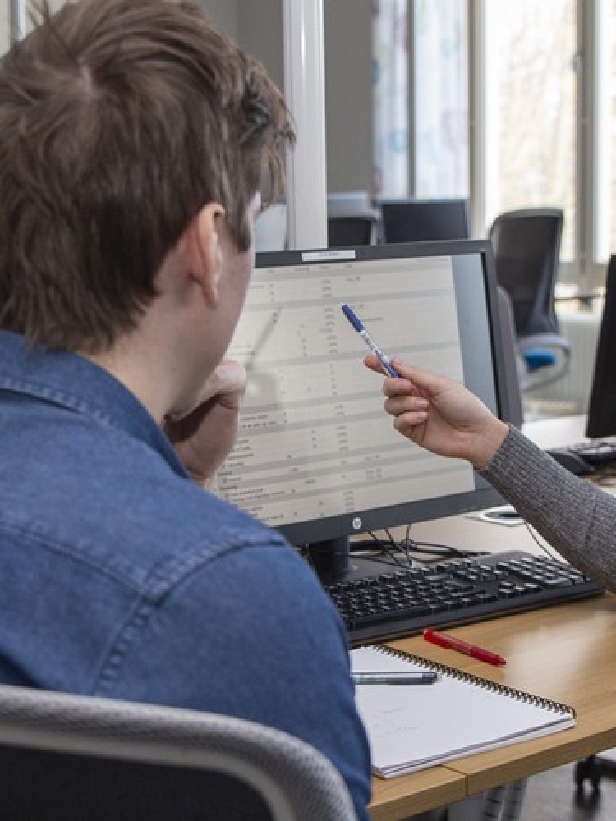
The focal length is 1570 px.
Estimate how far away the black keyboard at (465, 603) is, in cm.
186.8
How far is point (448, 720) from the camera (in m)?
1.464
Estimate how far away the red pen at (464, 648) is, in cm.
169.7
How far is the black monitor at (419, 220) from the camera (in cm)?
584.4
